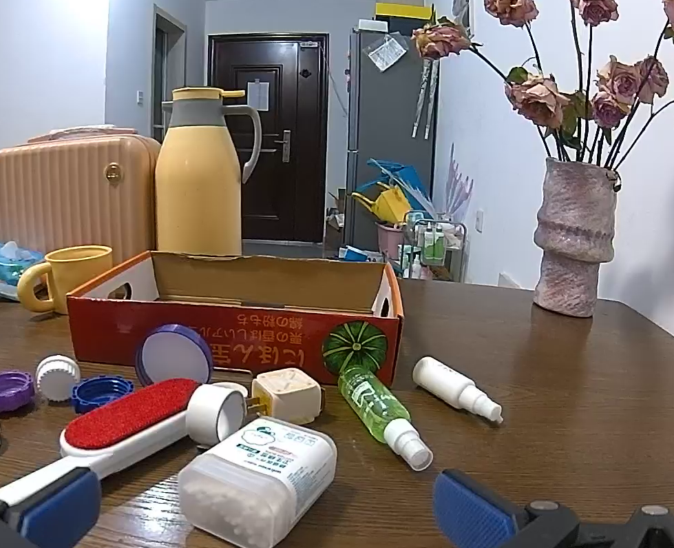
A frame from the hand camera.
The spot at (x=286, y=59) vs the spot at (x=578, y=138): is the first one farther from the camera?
yes

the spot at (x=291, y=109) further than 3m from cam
yes

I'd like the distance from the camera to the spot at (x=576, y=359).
Close to 0.58m.

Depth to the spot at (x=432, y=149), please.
It's 3.26m away.

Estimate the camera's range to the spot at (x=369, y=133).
Estimated at 3.24m.

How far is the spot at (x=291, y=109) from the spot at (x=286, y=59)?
About 0.53m.

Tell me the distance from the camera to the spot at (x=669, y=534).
0.07m, roughly.

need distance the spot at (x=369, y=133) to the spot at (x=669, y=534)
That's roughly 3.32m.

